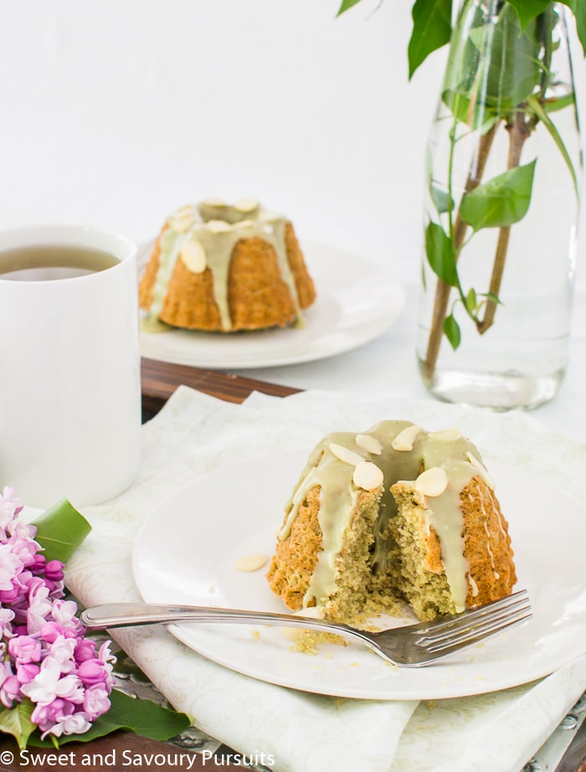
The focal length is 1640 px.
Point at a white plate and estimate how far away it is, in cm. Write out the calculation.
Pixel: (324, 329)
Opposite edges: (143, 354), (399, 286)
Apparent size = √((399 − 143)² + (354 − 286)²) = 265 px
Physical size ≈ 15.2 cm
Depth = focal length × physical size / apparent size = 1640 × 15.2 / 265 = 94.1 cm
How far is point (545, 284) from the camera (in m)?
0.838
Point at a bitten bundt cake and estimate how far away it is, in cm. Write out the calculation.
Pixel: (393, 527)
Opposite edges: (277, 540), (501, 515)
Apparent size = √((501 − 277)² + (540 − 515)²) = 225 px
Physical size ≈ 9.2 cm
Depth = focal length × physical size / apparent size = 1640 × 9.2 / 225 = 67.1 cm
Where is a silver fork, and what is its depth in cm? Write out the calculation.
Pixel: (382, 643)
Opposite edges: (80, 616), (529, 616)
Apparent size = 529 − 80 = 449 px
Physical size ≈ 17.5 cm
Depth = focal length × physical size / apparent size = 1640 × 17.5 / 449 = 63.9 cm
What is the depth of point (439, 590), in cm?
66.9
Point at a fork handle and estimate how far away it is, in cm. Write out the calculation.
Pixel: (190, 615)
Opposite edges: (82, 613), (358, 630)
Apparent size = √((358 − 82)² + (630 − 613)²) = 277 px
Physical size ≈ 10.8 cm
Depth = focal length × physical size / apparent size = 1640 × 10.8 / 277 = 63.9 cm
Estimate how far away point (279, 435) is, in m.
0.805
